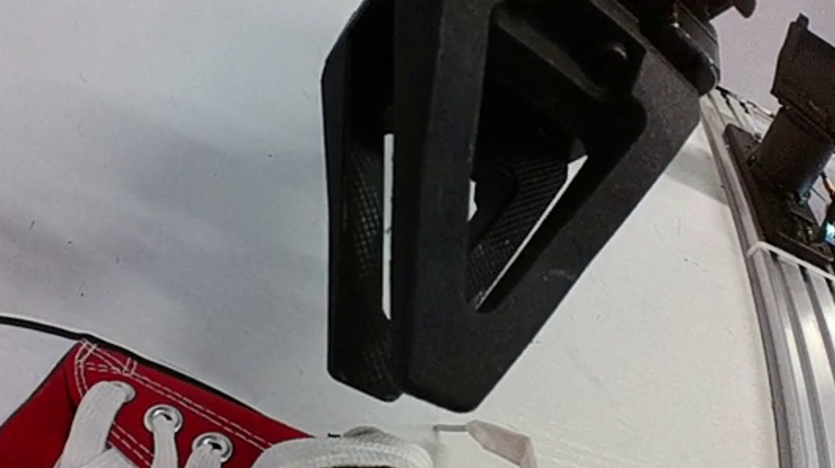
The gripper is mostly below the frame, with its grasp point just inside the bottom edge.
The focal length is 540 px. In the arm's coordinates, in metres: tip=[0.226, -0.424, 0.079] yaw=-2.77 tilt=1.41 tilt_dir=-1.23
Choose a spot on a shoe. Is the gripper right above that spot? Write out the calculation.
Shoe: at (52, 448)
Spot straight below the gripper: (350, 457)
Gap right in the image ≈ -0.071 m
Gap up in the image ≈ 0.006 m
Image right, in the arm's axes = (cos(yaw), sin(yaw)) = (cos(-2.77), sin(-2.77)) = (-0.932, -0.363)
Image up, in the arm's axes = (-sin(yaw), cos(yaw)) = (0.363, -0.932)
Move = gap right × image right + gap up × image up = -0.071 × (-0.932, -0.363) + 0.006 × (0.363, -0.932) = (0.068, 0.020) m
Goal = tip + move = (0.226, -0.424) + (0.068, 0.020) = (0.294, -0.404) m
Distance to move = √(0.068² + 0.020²) = 0.071 m
Lined up (within 0.02 m)? 0.071 ≥ 0.02, so no
